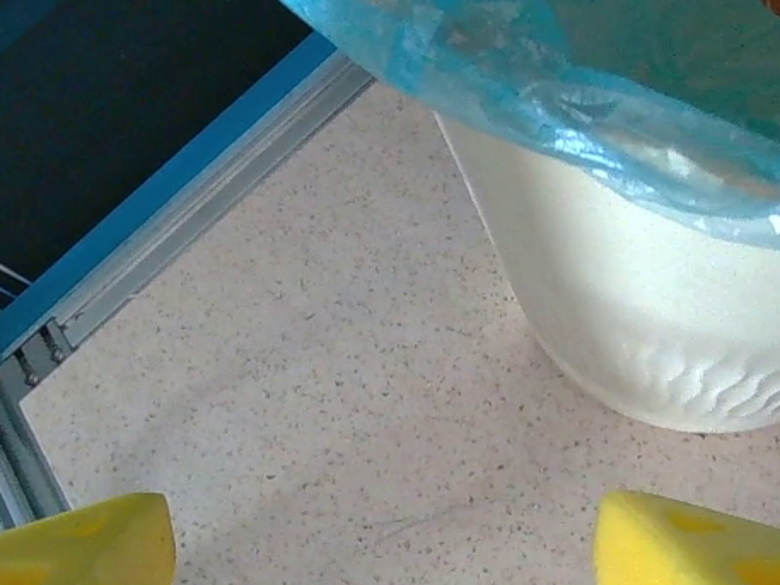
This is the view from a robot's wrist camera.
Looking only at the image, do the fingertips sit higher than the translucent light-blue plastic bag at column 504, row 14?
No.
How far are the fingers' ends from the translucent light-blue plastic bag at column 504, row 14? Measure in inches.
The translucent light-blue plastic bag at column 504, row 14 lies roughly 4.6 in from the fingertips.
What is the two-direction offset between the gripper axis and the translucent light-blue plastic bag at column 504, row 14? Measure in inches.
To center the translucent light-blue plastic bag at column 504, row 14 on the tool axis, the gripper moves 1.1 in to the right and 2.3 in up.
